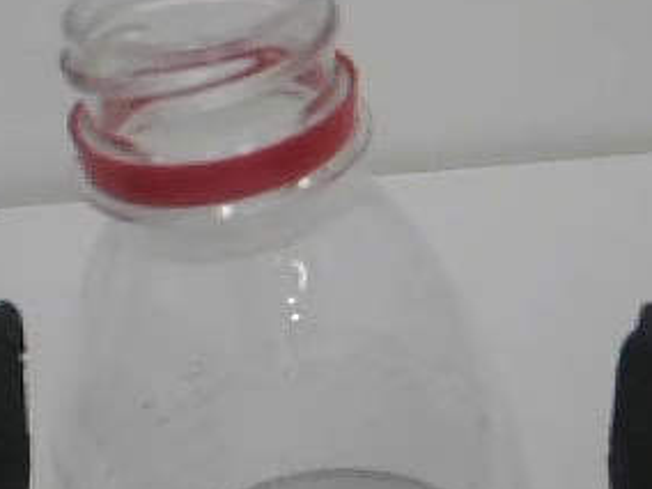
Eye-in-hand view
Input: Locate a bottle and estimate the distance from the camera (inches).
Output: [274, 361], 16.0 in
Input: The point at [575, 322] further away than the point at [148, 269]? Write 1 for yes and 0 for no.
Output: 0
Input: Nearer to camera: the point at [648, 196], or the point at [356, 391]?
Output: the point at [356, 391]
